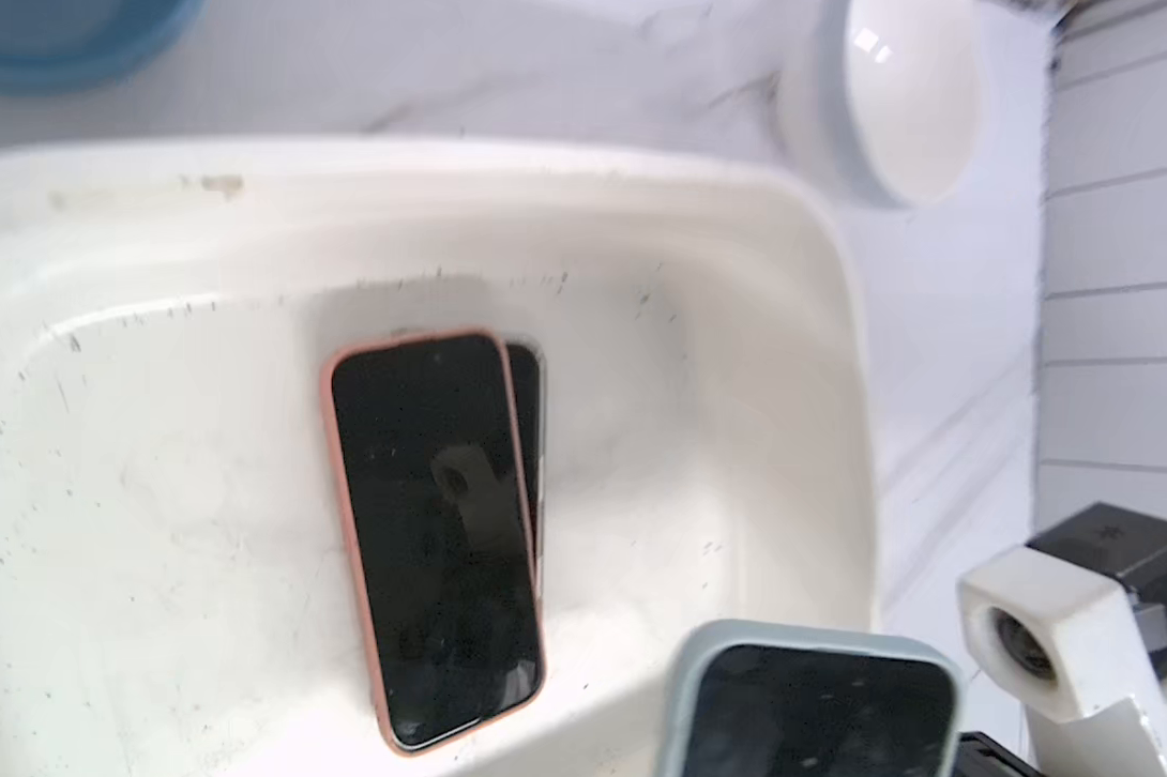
**Question:** So how long's the phone near (419, 399)?
**Answer:** Roughly 5.9 inches at its longest.

**Question:** What distance is the phone near (419, 399) from the camera at?
**Answer:** I'd say 10.6 inches.

